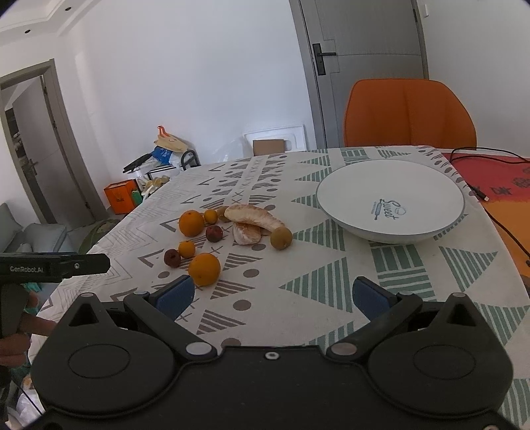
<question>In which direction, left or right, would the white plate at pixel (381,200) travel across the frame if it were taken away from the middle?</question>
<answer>Right.</answer>
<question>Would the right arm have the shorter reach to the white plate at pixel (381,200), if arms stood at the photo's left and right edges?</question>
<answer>Yes.</answer>
